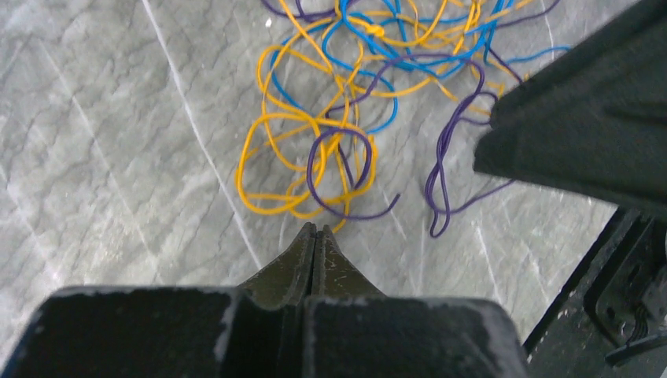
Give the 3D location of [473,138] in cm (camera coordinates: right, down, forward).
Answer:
(8.6, -3.2, 20.5)

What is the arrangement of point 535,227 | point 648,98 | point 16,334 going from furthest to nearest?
point 535,227 → point 16,334 → point 648,98

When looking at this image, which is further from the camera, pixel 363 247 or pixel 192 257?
pixel 363 247

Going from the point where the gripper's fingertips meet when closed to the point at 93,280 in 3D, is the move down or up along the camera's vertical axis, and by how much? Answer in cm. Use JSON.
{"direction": "down", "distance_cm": 2.0}

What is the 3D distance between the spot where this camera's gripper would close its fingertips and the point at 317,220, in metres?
0.025

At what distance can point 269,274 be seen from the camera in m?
0.090

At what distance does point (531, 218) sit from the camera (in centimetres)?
22.3

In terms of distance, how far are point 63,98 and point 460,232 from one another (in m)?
0.208

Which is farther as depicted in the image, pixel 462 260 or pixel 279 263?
pixel 462 260

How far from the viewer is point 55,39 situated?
135 mm

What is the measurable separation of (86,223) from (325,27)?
141 mm

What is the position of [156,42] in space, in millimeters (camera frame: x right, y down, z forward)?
(-77, -64, 146)

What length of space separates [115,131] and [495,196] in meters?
0.208

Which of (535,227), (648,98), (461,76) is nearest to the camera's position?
(648,98)

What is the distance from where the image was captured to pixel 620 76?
81 mm

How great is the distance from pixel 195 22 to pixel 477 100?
0.524 ft

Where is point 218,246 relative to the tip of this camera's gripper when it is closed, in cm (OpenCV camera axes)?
(-4.7, 0.9, 0.9)

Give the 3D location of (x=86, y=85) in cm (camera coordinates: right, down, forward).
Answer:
(-10.1, -4.4, 13.9)

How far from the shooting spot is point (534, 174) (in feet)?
0.321

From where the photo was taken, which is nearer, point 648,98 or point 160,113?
point 648,98

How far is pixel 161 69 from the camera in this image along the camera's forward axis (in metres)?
0.148

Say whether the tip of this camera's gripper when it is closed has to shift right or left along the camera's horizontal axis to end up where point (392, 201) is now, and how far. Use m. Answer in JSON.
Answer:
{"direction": "right", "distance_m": 0.039}

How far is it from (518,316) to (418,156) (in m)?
0.131

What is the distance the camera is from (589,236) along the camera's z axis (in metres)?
0.243

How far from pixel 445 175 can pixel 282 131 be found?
98mm

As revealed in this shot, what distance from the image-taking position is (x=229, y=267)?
0.161 metres

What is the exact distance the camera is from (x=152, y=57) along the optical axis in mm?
146
